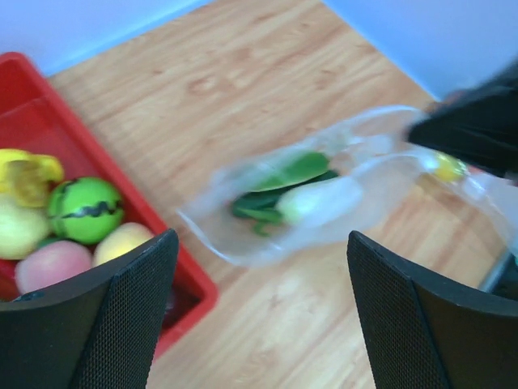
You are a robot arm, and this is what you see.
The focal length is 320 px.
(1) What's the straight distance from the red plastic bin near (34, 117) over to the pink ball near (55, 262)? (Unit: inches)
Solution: 10.5 inches.
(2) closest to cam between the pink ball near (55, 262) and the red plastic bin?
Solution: The pink ball.
